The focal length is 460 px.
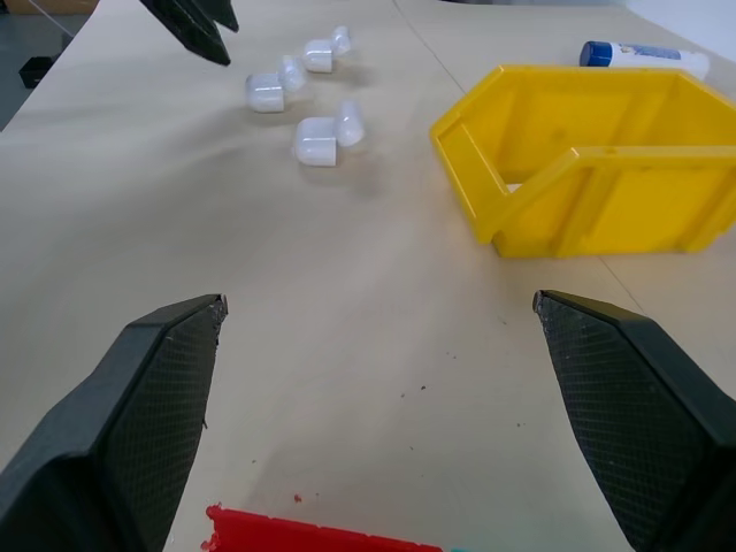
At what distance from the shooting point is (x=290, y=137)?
372 mm

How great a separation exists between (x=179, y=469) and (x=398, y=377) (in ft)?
0.507

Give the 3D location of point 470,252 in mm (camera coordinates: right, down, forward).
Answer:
(70, -15, 286)

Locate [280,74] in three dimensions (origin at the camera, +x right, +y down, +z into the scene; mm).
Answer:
(-74, -187, 421)

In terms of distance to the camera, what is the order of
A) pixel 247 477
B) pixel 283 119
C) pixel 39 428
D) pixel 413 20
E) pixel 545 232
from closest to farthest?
pixel 39 428 < pixel 247 477 < pixel 545 232 < pixel 283 119 < pixel 413 20

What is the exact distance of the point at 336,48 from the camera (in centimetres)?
46.7

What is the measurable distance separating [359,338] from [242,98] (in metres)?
0.286

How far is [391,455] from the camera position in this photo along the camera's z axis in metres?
0.192

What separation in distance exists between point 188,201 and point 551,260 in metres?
0.239

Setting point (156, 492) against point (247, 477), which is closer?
point (156, 492)

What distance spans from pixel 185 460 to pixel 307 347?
0.152 metres

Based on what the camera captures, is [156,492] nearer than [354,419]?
Yes

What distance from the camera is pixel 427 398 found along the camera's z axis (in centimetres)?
21.3

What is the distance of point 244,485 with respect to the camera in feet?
0.586

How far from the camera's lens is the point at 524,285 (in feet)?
0.875

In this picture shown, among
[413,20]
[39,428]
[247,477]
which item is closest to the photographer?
[39,428]

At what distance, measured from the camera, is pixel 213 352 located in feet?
0.309

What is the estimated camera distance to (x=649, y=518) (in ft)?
0.213

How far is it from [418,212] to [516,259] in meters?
0.073

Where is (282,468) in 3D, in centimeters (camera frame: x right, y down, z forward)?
(-3.2, 7.9, 18.5)

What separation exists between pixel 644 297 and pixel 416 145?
20.1cm

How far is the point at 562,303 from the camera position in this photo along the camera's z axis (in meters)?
0.092

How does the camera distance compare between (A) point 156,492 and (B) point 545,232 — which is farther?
(B) point 545,232
